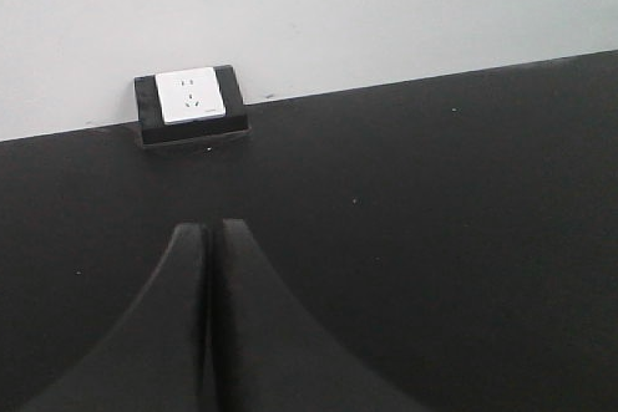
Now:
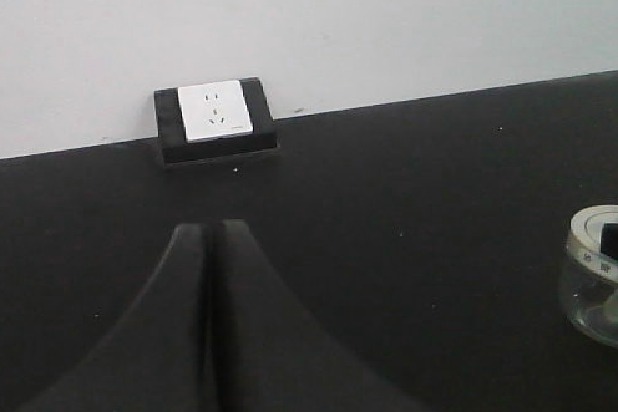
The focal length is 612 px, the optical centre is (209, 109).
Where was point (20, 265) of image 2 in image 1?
[9, 234]
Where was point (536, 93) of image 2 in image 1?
[489, 79]
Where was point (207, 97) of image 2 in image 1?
[183, 83]
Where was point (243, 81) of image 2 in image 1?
[217, 68]
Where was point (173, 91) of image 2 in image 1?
[152, 78]
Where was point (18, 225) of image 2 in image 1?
[7, 200]
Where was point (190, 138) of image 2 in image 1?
[167, 121]
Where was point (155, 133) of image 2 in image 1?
[135, 117]
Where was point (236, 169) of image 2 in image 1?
[209, 149]
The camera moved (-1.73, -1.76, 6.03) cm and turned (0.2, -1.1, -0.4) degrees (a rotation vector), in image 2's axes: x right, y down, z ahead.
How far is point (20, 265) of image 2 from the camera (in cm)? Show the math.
In image 1: (9, 234)
Lens distortion: small
Corrected for the turn = (9, 234) rotated by (-0.2, 1.1, 0.4) degrees = (21, 234)
Disparity in y = 234 - 265 = -31 px
Pixels from centre = 234 - 109 = 125 px
Depth = (focal length × move down - pixels from centre × move ahead) / disparity = (612 × (-1.76) - 125 × 6.03) / (-31) = (-1077.12 - 753.75) / (-31) = -1830.87 / (-31) = 59.1 cm
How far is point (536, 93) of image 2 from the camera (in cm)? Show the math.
In image 1: (489, 79)
Lens distortion: small
Corrected for the turn = (489, 79) rotated by (-0.2, 1.1, 0.4) degrees = (503, 83)
Disparity in x = 503 - 536 = -33 px
Pixels from centre = 503 - 209 = 294 px
Depth = (focal length × move right - pixels from centre × move ahead) / disparity = (612 × (-1.73) - 294 × 6.03) / (-33) = (-1058.76 - 1772.82) / (-33) = -2831.58 / (-33) = 85.8 cm
